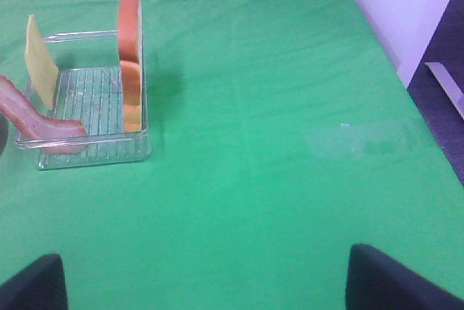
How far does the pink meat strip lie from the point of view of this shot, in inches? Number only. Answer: 16.3
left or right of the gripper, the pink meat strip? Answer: left
